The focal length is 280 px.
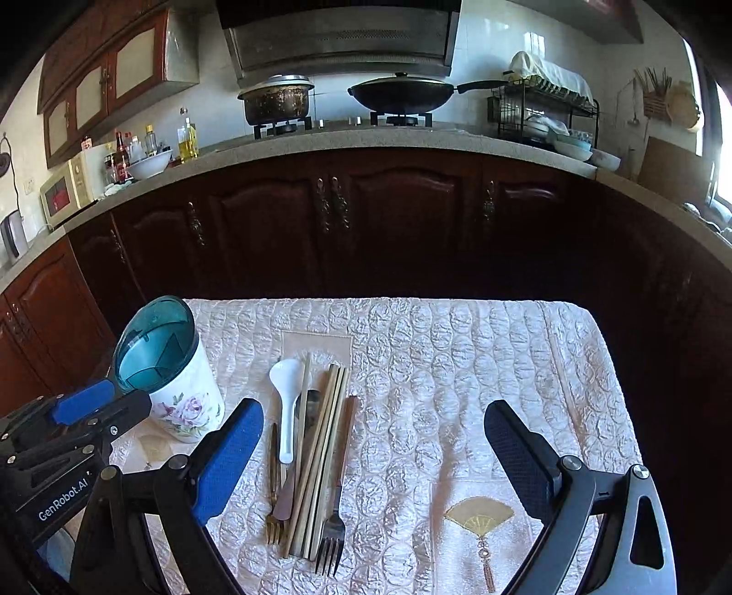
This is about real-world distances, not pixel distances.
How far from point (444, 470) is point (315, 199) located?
26.37 inches

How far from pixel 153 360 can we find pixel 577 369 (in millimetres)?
558

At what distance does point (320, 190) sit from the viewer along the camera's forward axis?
65.7cm

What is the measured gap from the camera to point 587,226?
2.118 feet

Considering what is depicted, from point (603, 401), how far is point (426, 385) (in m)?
0.25

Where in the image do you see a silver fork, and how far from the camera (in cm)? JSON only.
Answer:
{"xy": [332, 531], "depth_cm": 21.1}

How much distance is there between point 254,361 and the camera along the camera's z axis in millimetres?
376

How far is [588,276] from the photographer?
0.68 m

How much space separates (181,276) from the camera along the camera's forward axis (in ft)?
2.62

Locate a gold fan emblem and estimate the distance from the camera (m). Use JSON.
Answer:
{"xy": [478, 517], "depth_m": 0.210}

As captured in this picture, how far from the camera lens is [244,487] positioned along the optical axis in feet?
0.79

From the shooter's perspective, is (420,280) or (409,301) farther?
(420,280)

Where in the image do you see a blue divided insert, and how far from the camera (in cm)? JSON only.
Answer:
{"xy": [169, 375], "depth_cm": 21.8}

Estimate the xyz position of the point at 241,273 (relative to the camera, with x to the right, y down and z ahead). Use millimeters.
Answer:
(-399, -162, 811)

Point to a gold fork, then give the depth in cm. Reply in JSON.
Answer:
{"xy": [272, 522], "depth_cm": 21.5}

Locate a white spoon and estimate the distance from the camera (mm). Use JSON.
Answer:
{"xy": [286, 403], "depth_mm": 317}

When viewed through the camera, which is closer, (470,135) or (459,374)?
(459,374)

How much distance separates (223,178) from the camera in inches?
24.04

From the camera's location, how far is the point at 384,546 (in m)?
0.20

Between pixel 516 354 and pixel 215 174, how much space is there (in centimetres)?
80.1

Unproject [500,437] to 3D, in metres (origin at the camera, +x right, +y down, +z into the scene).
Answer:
(0.048, 0.041, 0.090)

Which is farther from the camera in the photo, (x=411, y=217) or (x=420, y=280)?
(x=420, y=280)
